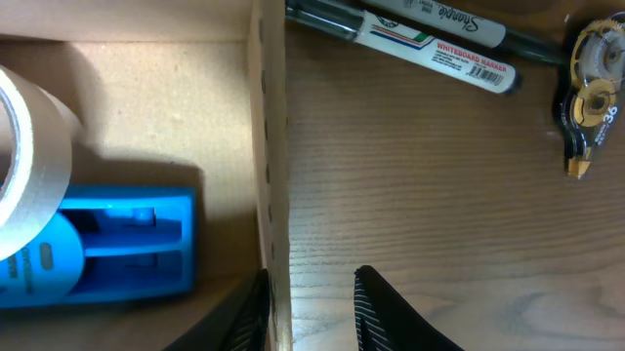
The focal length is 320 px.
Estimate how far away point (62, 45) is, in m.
0.14
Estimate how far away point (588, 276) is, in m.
0.25
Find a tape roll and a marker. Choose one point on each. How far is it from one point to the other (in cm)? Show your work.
Tape roll: at (35, 183), depth ≈ 11.4 cm
Marker: at (344, 20), depth ≈ 14.9 cm
Gap in the image plane ≈ 13.9 cm
Depth gap = 14.9 - 11.4 = 3.5 cm
Straight-line distance = √(gap in the image plane² + depth gap²) = √(13.9² + 3.5²) = 14.3 cm
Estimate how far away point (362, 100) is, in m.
0.18
